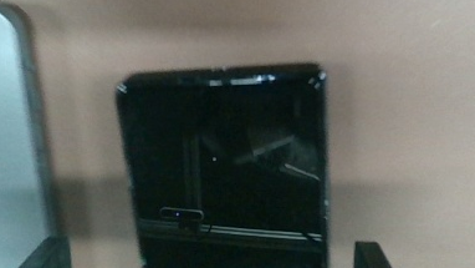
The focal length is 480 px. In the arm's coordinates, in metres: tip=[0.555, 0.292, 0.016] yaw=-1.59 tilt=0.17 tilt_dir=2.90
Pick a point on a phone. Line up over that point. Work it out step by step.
Phone: at (228, 201)
Spot straight below the gripper: (218, 244)
Error right in the image ≈ 0.004 m
Error up in the image ≈ 0.018 m
Image right, in the arm's axes = (cos(yaw), sin(yaw)) = (cos(-1.59), sin(-1.59)) = (-0.019, -1.000)
Image up, in the arm's axes = (-sin(yaw), cos(yaw)) = (1.000, -0.019)
Move = error right × image right + error up × image up = 0.004 × (-0.019, -1.000) + 0.018 × (1.000, -0.019) = (0.018, -0.004) m
Target = tip + move = (0.555, 0.292) + (0.018, -0.004) = (0.573, 0.288) m
Distance to move = √(0.018² + (-0.004)²) = 0.018 m
Lined up to begin with (within 0.02 m)? 0.018 < 0.02, so yes
